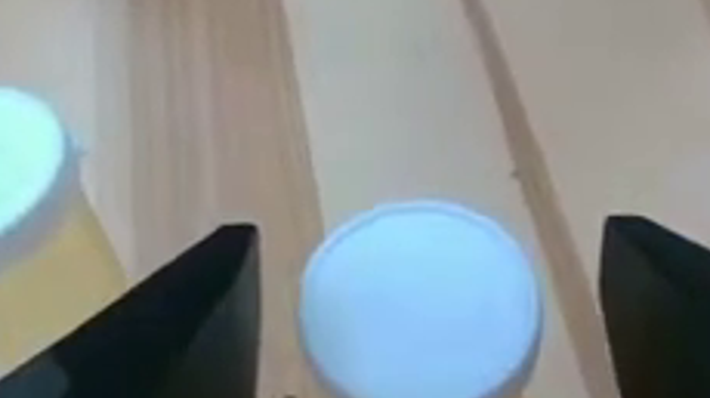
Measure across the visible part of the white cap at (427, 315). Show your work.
Actual size ≈ 2.6 cm
Opposite edges: (325, 386), (523, 250)
Size in the image = sqrt((523 - 325)^2 + (386 - 250)^2) = 240 px
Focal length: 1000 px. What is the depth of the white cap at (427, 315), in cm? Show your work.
Depth = focal length * actual size / size in the image = 1000 * 2.6 / 240 = 10.8 cm
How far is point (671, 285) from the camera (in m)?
0.09
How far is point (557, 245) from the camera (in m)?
0.18
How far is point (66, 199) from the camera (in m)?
0.13
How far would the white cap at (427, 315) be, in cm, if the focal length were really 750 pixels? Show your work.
Depth = focal length * actual size / size in the image = 750 * 2.6 / 240 = 8.1 cm
